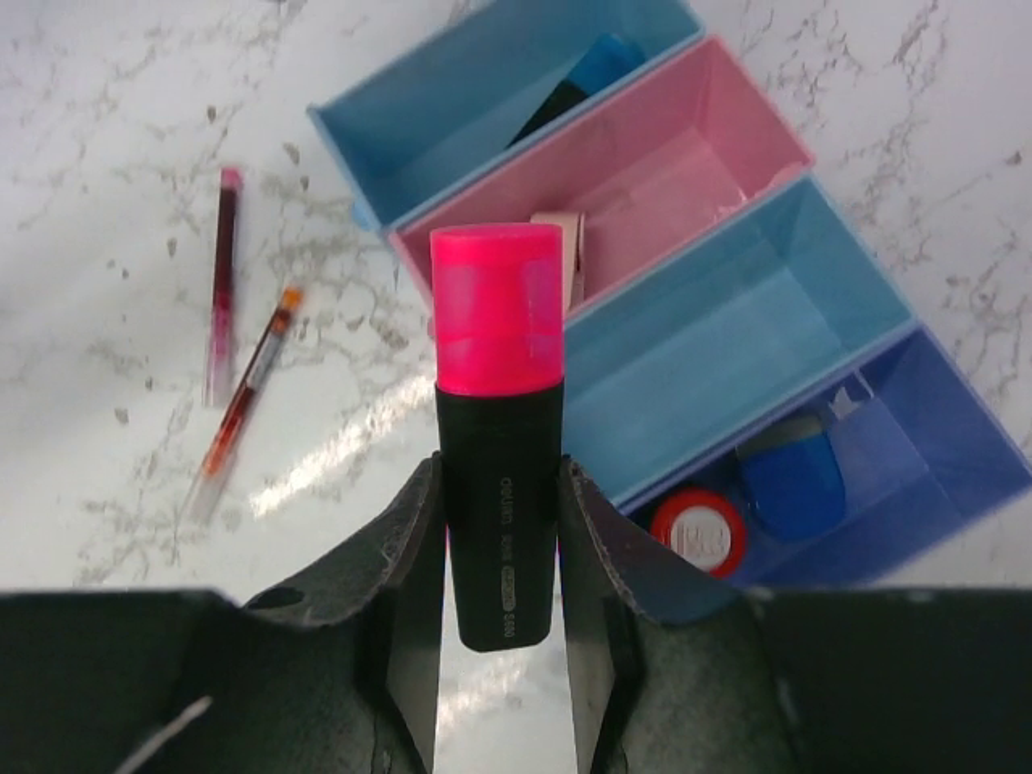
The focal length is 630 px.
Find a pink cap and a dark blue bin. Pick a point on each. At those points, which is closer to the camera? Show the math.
Pink cap: pixel (499, 305), depth ≈ 12.1 cm
Dark blue bin: pixel (952, 437), depth ≈ 26.3 cm
Depths: 12.1 < 26.3
Closer to the camera: pink cap
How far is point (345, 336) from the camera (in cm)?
35.2
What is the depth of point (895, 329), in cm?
24.2
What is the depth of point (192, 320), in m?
0.368
